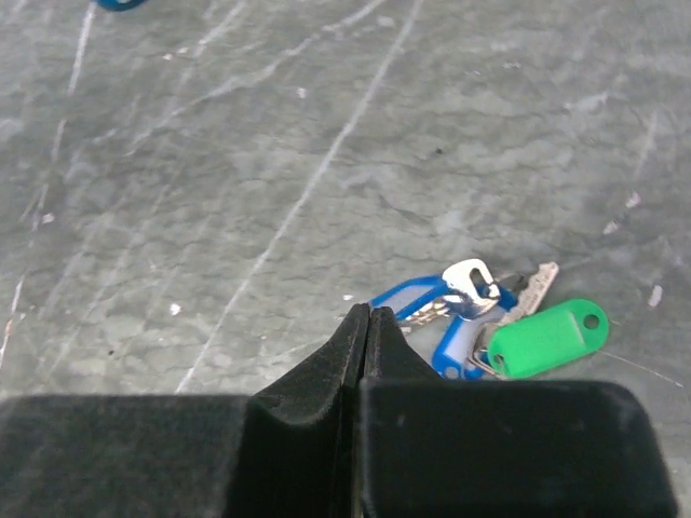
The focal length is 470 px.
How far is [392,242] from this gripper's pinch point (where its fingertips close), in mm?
71

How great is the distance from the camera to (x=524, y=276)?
0.622ft

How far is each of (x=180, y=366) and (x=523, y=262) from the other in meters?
0.178

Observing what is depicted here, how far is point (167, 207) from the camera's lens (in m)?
0.265

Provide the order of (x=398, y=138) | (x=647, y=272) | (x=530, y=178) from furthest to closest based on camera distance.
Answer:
(x=398, y=138) > (x=530, y=178) > (x=647, y=272)

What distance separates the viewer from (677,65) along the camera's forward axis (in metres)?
0.176

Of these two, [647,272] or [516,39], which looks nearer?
[647,272]

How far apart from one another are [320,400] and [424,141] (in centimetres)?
16.4

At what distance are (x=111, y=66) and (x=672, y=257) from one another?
316mm

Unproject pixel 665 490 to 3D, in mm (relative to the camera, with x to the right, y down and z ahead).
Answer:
(21, 15, 28)

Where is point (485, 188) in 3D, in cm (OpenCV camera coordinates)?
(6.1, -3.1, 20.1)

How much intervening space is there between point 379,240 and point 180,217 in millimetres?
114

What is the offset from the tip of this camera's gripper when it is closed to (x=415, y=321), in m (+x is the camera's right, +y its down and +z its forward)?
(0.021, 0.009, 0.052)

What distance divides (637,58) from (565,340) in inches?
4.76

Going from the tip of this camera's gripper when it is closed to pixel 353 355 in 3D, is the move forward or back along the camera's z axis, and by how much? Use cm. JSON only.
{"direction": "back", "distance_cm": 5.0}

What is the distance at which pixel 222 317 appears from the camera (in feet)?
0.801

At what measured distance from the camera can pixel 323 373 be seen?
0.089 m

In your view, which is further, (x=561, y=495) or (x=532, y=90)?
(x=532, y=90)

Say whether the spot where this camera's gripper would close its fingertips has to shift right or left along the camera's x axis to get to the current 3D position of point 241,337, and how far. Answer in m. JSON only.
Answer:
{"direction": "left", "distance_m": 0.060}

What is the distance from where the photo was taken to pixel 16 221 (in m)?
0.309

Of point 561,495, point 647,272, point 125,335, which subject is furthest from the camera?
point 125,335

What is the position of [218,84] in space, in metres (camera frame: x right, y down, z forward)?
(-0.069, -0.095, 0.262)

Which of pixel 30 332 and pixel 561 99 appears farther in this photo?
pixel 30 332

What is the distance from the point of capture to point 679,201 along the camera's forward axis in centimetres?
17.1

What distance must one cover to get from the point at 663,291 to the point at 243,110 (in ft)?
0.709

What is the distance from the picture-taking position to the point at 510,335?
184 millimetres

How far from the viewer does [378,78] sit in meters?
0.226
